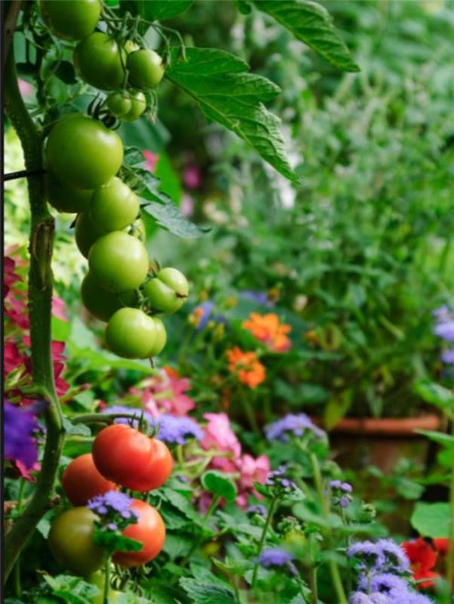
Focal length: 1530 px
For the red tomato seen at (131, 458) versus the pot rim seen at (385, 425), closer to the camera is the red tomato.
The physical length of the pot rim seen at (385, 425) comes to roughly 0.8 ft.
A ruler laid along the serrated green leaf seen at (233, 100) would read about 0.6 ft.
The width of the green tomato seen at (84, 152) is 0.2 ft.
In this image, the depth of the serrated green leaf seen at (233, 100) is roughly 4.7 ft.
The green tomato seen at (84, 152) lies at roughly 4.3 ft from the camera.
